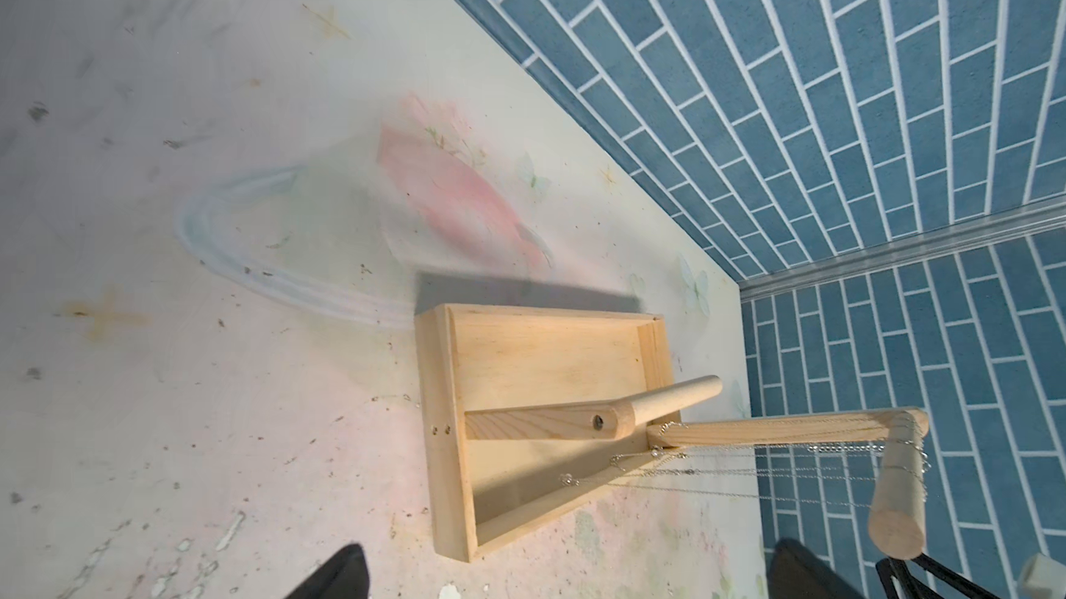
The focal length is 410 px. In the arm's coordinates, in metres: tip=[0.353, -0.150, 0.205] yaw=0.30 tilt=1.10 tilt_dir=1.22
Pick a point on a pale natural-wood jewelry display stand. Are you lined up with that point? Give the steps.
Pale natural-wood jewelry display stand: at (552, 390)
Spot straight below the gripper: (282, 500)
Gap right in the image ≈ 0.198 m
Gap up in the image ≈ 0.075 m
Image right, in the arm's axes = (cos(yaw), sin(yaw)) = (cos(0.30), sin(0.30)) = (0.955, 0.296)
Image up, in the arm's axes = (-sin(yaw), cos(yaw)) = (-0.296, 0.955)
Move = gap right · image right + gap up · image up = 0.198 · (0.955, 0.296) + 0.075 · (-0.296, 0.955) = (0.167, 0.130) m
New position = tip + move = (0.353, -0.150) + (0.167, 0.130) = (0.520, -0.020) m
Length of the move = √(0.167² + 0.130²) = 0.212 m
Lined up (within 0.02 m)? 0.212 ≥ 0.02, so no
